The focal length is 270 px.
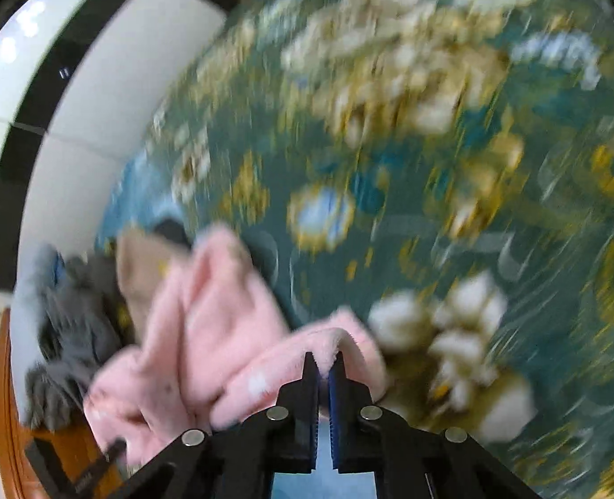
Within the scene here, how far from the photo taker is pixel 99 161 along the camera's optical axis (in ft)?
3.804

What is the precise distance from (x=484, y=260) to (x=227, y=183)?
0.361 m

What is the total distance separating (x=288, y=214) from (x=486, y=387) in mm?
255

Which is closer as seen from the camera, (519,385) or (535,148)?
(519,385)

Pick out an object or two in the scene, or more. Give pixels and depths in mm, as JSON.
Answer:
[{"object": "pink garment", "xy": [208, 325], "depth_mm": 243}]

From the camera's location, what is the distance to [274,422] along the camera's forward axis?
0.229ft

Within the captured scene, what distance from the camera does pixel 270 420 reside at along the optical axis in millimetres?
71

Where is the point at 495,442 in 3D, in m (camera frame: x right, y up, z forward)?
(0.135, -0.132, 0.122)

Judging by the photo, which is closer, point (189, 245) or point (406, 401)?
point (406, 401)

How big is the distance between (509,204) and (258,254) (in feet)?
0.867

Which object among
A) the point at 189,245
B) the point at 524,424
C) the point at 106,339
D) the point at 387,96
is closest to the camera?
the point at 524,424

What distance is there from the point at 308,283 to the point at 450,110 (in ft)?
0.729

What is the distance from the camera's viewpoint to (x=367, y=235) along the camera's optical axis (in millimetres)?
236

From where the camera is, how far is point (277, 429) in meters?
0.069

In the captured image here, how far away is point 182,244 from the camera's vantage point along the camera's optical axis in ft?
1.413

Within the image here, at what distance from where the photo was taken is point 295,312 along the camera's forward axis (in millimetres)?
265

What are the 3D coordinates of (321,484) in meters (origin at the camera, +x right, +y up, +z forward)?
(0.011, -0.226, 0.192)

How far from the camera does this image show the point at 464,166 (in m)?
0.194
